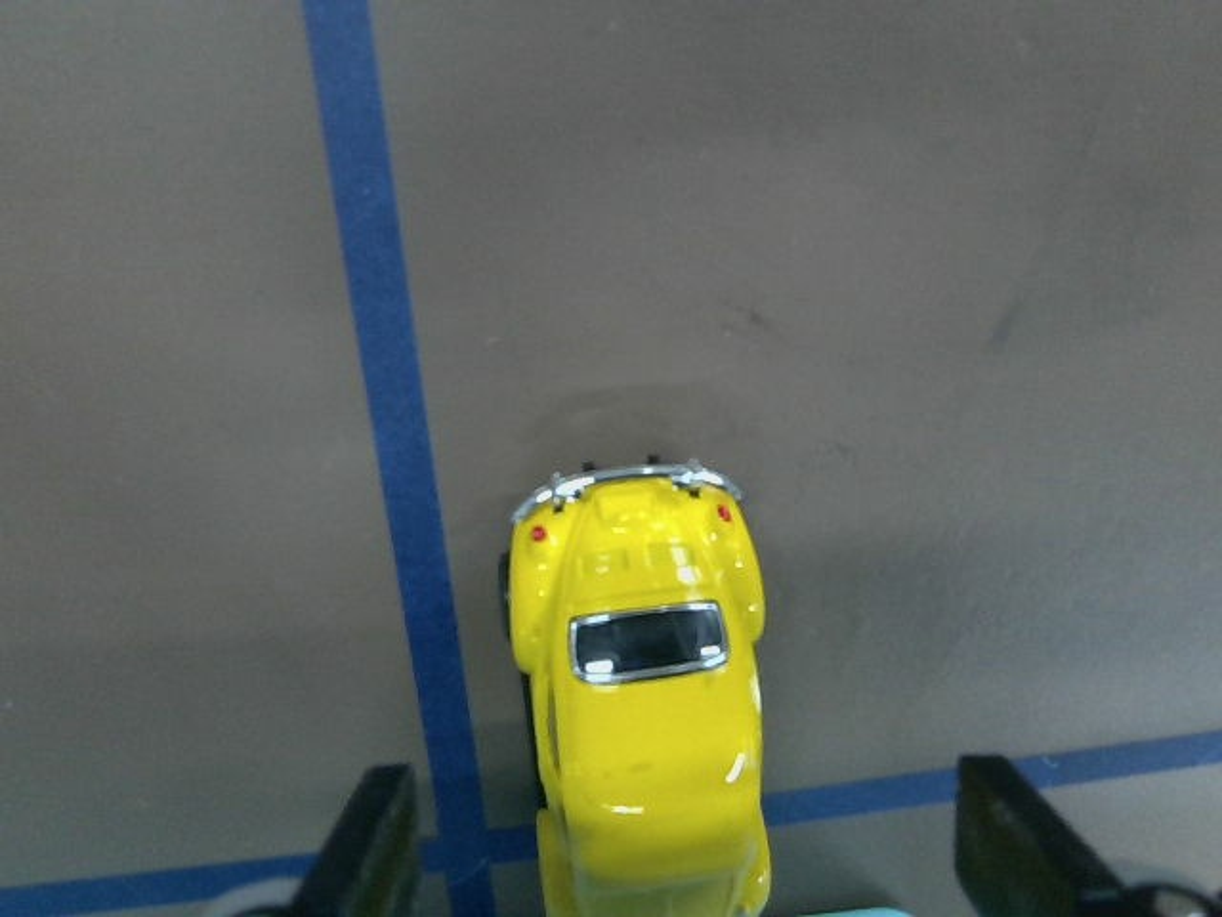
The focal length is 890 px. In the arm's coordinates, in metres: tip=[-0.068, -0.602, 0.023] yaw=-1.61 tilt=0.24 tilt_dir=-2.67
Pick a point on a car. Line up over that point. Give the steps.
Car: at (631, 572)
Where the gripper would land: (680, 778)
Gap right in the picture ≈ -0.008 m
Gap up in the picture ≈ 0.040 m
Picture right, in the arm's axes = (cos(yaw), sin(yaw)) = (cos(-1.61), sin(-1.61)) = (-0.039, -0.999)
Picture up, in the arm's axes = (-sin(yaw), cos(yaw)) = (0.999, -0.039)
Move = gap right × picture right + gap up × picture up = -0.008 × (-0.039, -0.999) + 0.040 × (0.999, -0.039) = (0.040, 0.006) m
New position = tip + move = (-0.068, -0.602) + (0.040, 0.006) = (-0.028, -0.596) m
Length of the move = √(0.040² + 0.006²) = 0.040 m
Lined up before the move (within 0.02 m)? 0.040 ≥ 0.02, so no
